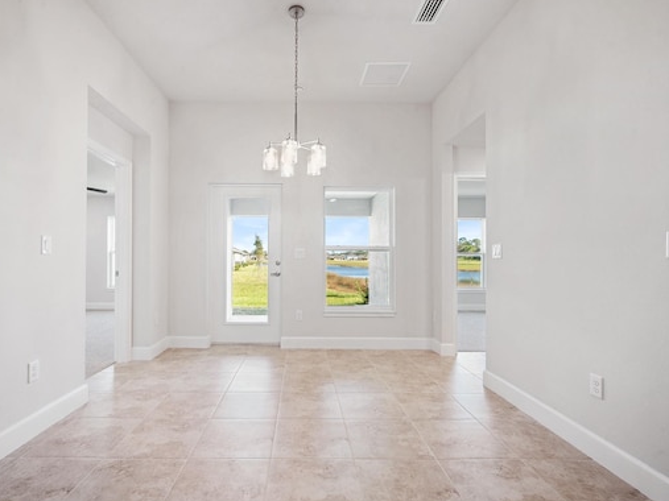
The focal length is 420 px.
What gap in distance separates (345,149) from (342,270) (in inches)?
57.9

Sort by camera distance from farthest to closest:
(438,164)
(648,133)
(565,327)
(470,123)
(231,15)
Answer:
(438,164) → (470,123) → (231,15) → (565,327) → (648,133)

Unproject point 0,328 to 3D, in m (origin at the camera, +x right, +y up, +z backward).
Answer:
(-1.75, -0.41, -2.05)

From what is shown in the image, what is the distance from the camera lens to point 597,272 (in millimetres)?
2336

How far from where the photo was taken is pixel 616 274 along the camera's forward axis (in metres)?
2.20

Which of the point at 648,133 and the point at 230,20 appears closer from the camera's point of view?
the point at 648,133

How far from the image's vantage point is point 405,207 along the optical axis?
508cm

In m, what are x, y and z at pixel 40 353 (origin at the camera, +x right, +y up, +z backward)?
(-1.78, -0.63, -2.39)

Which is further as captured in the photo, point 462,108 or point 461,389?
point 462,108

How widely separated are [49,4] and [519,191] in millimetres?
3358

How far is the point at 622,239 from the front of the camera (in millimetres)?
2164

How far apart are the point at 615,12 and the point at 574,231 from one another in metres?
1.13

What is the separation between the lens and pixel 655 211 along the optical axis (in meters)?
1.98

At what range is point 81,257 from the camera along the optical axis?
2.86 metres

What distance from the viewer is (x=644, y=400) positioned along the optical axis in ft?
6.65

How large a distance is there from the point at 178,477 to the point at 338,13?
3.26m

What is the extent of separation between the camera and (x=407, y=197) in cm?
509

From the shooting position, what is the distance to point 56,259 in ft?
8.40

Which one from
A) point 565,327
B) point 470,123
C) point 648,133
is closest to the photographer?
point 648,133

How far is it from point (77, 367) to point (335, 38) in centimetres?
329

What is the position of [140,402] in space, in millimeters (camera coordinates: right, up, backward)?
(-1425, -1118, -2949)

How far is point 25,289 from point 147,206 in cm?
215

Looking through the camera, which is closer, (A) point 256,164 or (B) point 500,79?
(B) point 500,79
